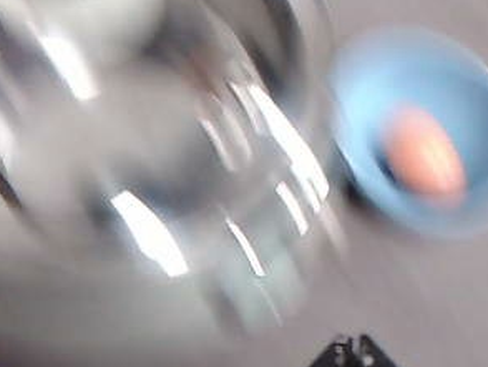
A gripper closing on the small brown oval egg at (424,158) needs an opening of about 4.6 cm.
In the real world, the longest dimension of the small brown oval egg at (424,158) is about 6.6 cm.
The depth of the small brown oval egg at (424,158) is 48.7 cm.
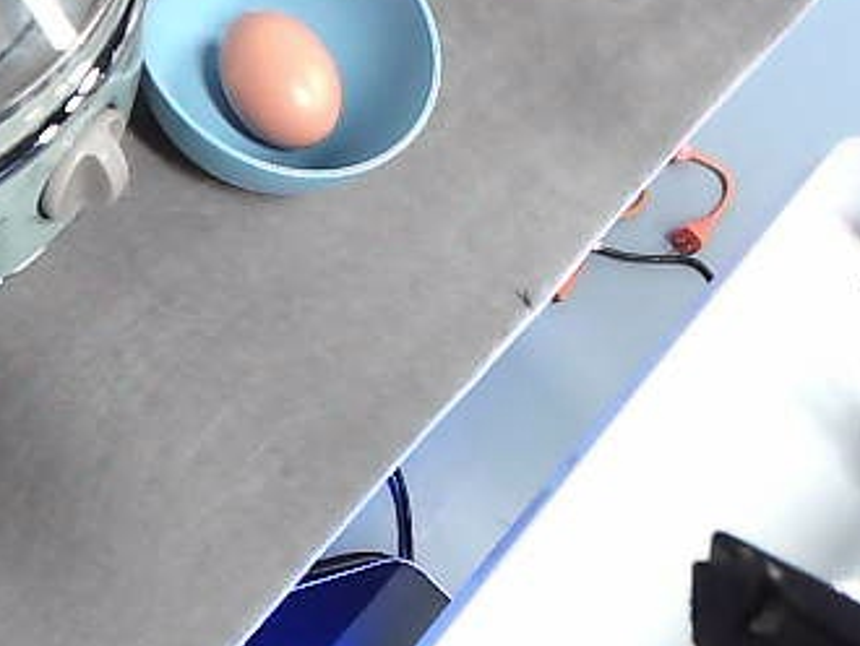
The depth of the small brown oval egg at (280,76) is 46.4 cm.
